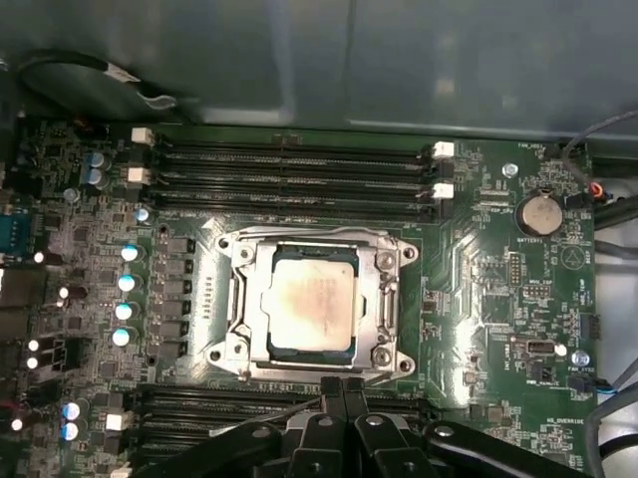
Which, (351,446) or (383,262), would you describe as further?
(383,262)

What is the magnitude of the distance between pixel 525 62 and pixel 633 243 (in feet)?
0.47

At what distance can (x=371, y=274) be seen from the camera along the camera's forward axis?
0.634 ft

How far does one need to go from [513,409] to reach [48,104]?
0.870 feet

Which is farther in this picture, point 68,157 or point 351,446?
point 68,157

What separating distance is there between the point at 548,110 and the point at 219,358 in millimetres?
194

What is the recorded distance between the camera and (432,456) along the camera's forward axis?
10.5 cm

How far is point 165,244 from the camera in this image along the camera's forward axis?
0.661 feet

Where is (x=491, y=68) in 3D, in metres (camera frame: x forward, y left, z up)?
(0.148, -0.066, 0.066)

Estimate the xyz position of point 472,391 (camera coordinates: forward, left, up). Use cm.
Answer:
(19.4, -7.7, -7.3)

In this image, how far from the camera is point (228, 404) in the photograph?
0.19 meters

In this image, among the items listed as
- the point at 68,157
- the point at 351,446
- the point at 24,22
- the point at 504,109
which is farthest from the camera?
the point at 68,157

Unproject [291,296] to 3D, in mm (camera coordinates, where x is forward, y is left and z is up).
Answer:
(192, 12, -26)

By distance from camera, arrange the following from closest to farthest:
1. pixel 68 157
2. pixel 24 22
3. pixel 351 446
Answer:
pixel 351 446 < pixel 24 22 < pixel 68 157

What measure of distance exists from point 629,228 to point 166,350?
0.842ft

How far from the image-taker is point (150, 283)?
20.0 cm

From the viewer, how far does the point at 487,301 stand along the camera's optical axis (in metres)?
0.20

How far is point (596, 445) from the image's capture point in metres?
0.18

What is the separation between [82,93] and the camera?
182 mm

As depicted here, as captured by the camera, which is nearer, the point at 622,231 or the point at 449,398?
the point at 449,398

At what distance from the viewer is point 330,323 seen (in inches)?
7.47

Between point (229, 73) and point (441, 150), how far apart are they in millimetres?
102

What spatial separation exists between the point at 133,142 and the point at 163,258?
59 mm
